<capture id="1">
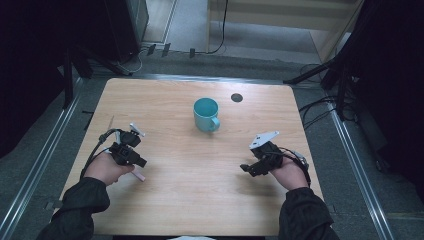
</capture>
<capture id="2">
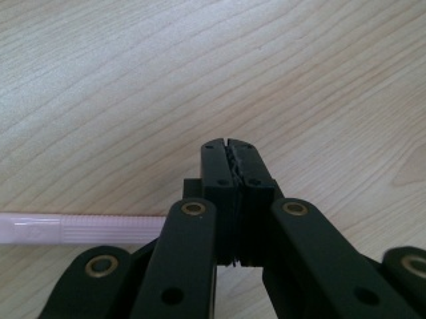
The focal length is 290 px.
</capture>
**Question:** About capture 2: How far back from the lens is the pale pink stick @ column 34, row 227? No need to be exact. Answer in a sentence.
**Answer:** The picture puts the pale pink stick @ column 34, row 227 at a depth of 11 cm.

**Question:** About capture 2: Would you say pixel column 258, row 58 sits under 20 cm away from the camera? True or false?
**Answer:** true

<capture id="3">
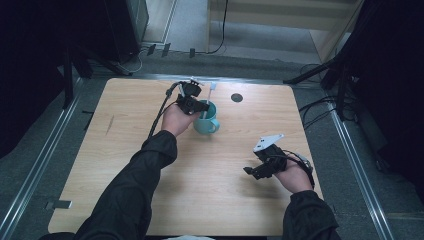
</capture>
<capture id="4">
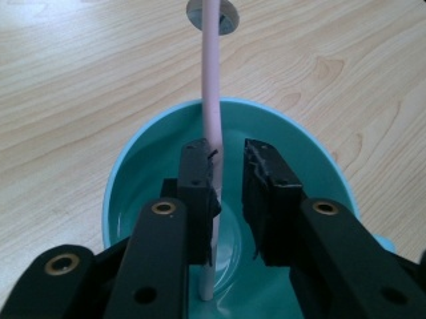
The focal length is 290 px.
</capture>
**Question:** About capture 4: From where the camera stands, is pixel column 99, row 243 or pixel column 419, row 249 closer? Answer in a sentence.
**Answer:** Of pixel column 99, row 243 and pixel column 419, row 249, nearest the camera position is pixel column 99, row 243.

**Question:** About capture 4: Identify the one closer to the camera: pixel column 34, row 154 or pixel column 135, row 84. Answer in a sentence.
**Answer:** Checking pixel column 34, row 154 against pixel column 135, row 84, the one with less depth is pixel column 34, row 154.

